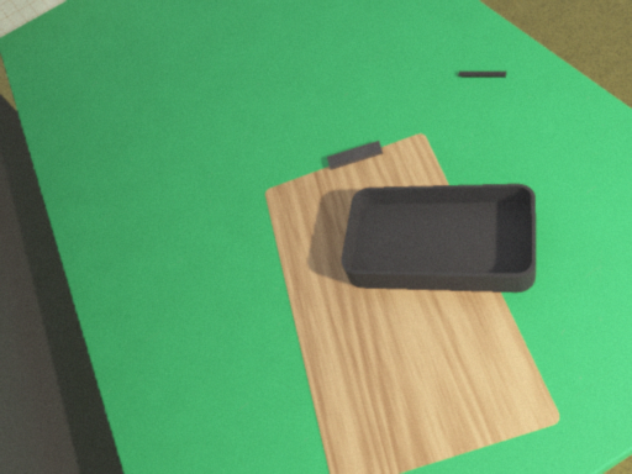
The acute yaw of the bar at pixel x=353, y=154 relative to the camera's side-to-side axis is 9°.
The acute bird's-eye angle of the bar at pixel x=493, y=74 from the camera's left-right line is 18°.
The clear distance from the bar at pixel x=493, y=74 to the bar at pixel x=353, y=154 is 0.151 meters.
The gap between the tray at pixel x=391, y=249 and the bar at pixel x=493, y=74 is 0.207 meters.
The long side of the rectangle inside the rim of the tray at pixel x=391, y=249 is 0.202 meters.
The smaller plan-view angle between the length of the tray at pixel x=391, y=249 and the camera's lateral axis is 10°.
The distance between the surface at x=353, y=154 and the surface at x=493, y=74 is 0.222 meters.
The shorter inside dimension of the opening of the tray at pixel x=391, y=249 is 0.113 meters.
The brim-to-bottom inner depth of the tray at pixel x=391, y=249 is 0.030 meters.
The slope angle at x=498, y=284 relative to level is 90°.
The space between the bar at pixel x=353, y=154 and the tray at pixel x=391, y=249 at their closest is 0.075 meters.
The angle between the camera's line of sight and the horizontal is 53°.
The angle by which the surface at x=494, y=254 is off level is 0°.
